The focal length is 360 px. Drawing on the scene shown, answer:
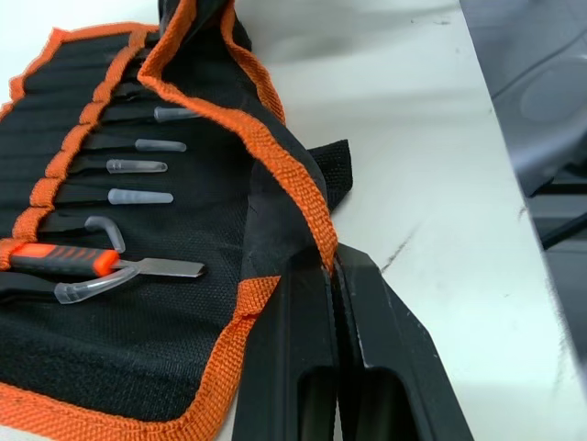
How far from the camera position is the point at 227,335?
0.322 ft

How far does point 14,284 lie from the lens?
0.395ft

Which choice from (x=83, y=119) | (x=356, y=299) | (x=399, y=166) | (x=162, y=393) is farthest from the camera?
(x=83, y=119)

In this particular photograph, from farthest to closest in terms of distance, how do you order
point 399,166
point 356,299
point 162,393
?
point 399,166 > point 162,393 > point 356,299

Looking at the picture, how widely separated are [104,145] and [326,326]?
0.145 metres

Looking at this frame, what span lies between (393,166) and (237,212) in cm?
6.2

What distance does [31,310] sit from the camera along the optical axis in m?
0.118

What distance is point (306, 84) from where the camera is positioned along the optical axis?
17.3 centimetres

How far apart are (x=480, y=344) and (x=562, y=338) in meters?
0.022

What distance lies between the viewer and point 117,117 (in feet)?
0.571

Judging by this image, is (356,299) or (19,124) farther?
(19,124)

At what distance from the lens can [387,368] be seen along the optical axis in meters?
0.057

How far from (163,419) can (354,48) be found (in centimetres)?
17.6

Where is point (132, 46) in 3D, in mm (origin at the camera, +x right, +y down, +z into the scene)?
(-92, -99, 207)

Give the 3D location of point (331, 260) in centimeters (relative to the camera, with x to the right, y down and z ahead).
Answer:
(0.9, 0.9, 8.2)

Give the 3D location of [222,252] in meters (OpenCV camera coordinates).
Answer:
(-0.023, 0.011, 0.119)

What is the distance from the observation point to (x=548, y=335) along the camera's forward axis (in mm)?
100

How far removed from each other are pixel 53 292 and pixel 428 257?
0.403 feet

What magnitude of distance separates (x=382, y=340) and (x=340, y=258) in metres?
0.022

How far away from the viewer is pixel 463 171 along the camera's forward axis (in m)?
0.133

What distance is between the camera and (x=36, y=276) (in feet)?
0.414

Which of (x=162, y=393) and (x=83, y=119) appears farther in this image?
(x=83, y=119)
